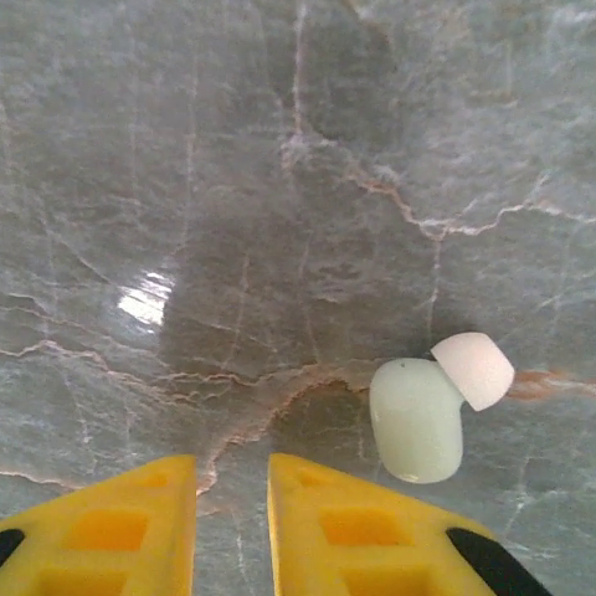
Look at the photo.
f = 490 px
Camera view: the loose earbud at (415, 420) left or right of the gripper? Right
